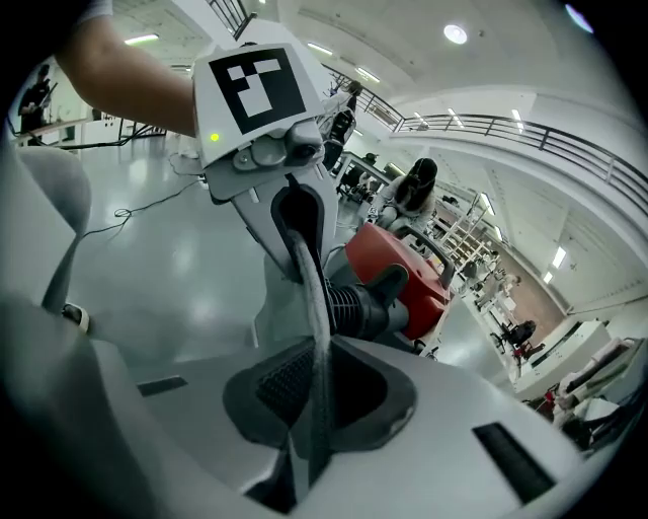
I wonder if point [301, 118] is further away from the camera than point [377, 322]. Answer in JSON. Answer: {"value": false}
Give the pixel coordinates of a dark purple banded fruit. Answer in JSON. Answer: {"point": null}
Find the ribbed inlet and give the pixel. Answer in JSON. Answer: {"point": [351, 307]}
